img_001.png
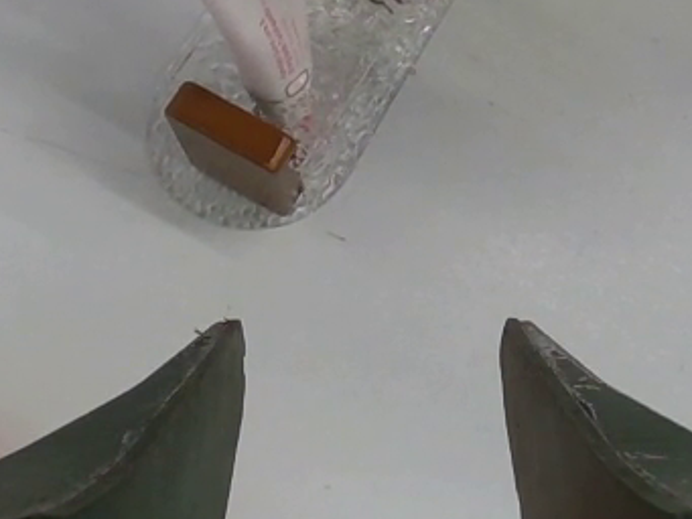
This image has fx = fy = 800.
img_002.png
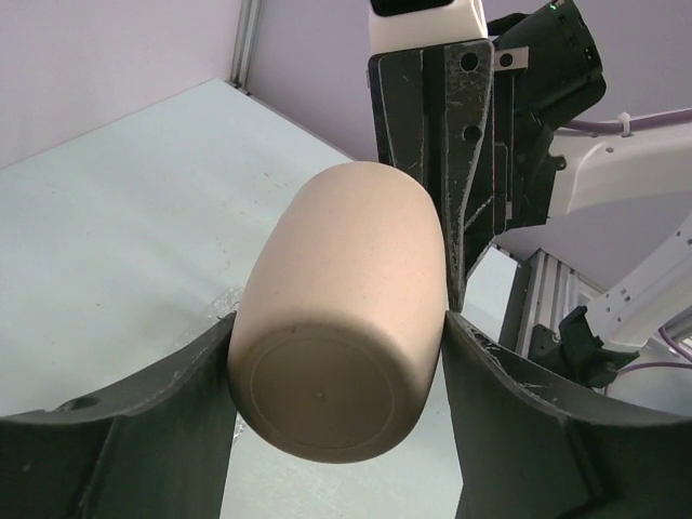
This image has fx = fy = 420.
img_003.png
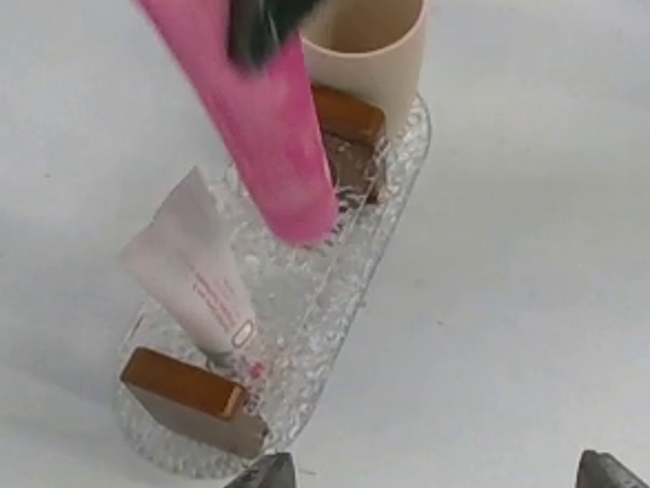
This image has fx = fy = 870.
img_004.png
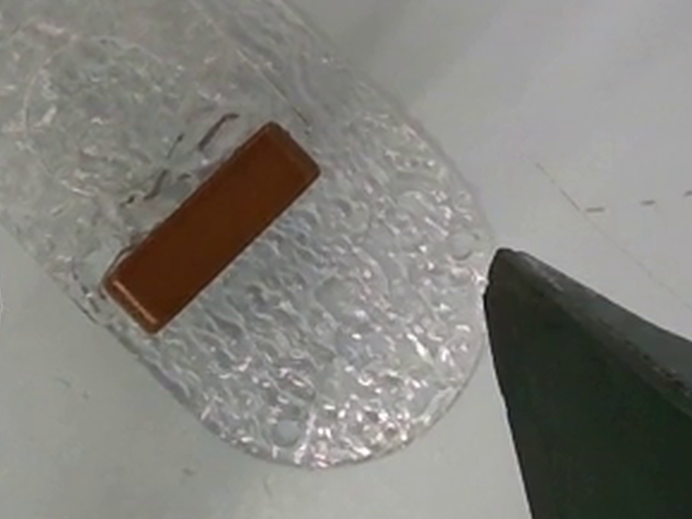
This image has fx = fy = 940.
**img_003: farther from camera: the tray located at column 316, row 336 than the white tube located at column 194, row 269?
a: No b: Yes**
b

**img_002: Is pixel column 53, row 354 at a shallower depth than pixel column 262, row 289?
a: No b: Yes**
a

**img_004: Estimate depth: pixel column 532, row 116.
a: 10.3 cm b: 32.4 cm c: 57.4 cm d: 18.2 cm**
b

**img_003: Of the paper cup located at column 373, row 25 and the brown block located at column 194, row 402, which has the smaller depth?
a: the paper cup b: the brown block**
b

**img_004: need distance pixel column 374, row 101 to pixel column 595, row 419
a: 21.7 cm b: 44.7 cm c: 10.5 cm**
a

